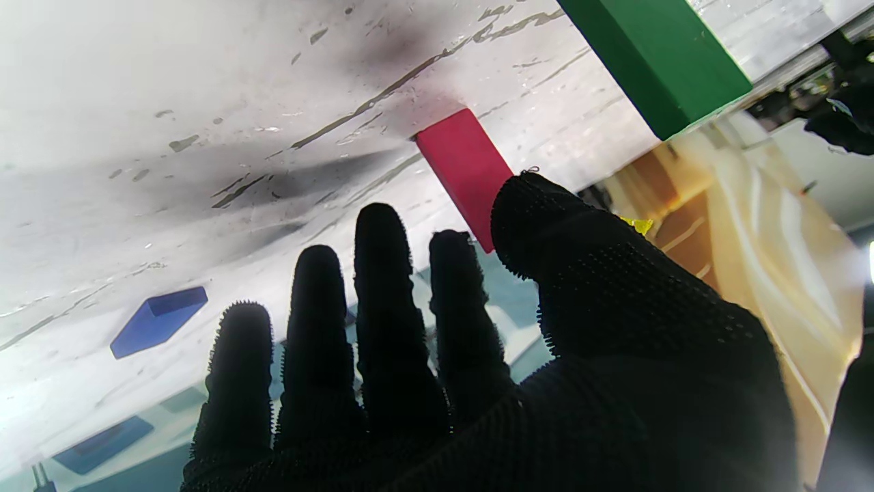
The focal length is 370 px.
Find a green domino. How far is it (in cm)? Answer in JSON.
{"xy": [655, 62], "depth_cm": 6.3}
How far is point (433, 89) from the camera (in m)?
0.092
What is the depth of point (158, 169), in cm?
6.7
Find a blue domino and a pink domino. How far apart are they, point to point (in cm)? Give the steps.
Blue domino: at (159, 322), depth ≈ 12.8 cm
Pink domino: at (464, 171), depth ≈ 11.2 cm
Offset across the image ≈ 11.4 cm
Depth offset = 12.8 - 11.2 = 1.6 cm
Distance = √(offset across the image² + depth offset²) = √(11.4² + 1.6²) = 11.5 cm
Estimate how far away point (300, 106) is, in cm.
7.2
